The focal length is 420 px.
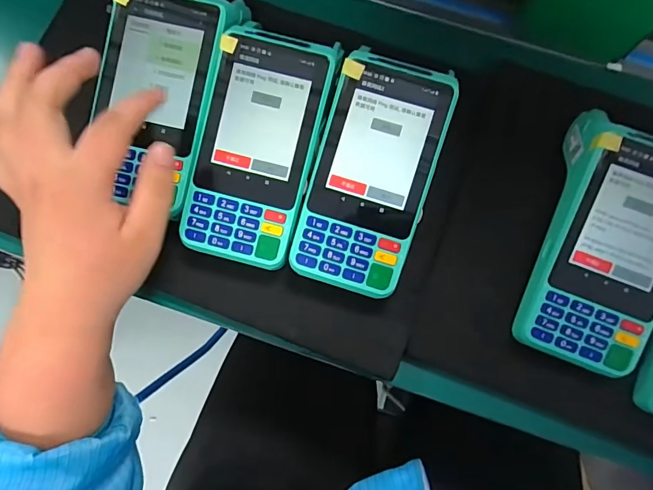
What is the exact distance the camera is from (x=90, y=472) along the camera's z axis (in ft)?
0.760

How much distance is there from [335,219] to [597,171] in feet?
0.544

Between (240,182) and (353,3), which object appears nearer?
(240,182)

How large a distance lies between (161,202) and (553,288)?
0.242m

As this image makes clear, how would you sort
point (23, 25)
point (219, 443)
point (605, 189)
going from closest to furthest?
1. point (605, 189)
2. point (23, 25)
3. point (219, 443)

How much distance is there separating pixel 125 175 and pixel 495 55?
0.311 m

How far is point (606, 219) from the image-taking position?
0.855ft

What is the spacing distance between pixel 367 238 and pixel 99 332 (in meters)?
0.166

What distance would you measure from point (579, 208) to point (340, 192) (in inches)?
5.94

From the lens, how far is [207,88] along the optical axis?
0.269m

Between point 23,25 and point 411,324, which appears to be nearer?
point 411,324

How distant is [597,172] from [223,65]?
0.806ft

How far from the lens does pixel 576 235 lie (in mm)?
264

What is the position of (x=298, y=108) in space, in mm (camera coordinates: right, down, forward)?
(-18, -88, 267)

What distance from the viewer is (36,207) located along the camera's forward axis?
0.216 metres

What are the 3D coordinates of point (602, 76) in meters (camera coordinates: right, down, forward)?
(0.239, -0.146, 0.360)

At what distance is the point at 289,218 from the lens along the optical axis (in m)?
0.269

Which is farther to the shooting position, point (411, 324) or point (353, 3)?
point (353, 3)

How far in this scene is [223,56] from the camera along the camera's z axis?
26.5 cm

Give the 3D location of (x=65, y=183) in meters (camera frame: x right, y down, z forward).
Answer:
(-0.132, -0.031, 0.209)

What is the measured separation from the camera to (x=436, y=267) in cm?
29.8

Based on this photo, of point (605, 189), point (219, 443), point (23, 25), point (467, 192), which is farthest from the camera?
point (219, 443)

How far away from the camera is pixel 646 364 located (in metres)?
0.268
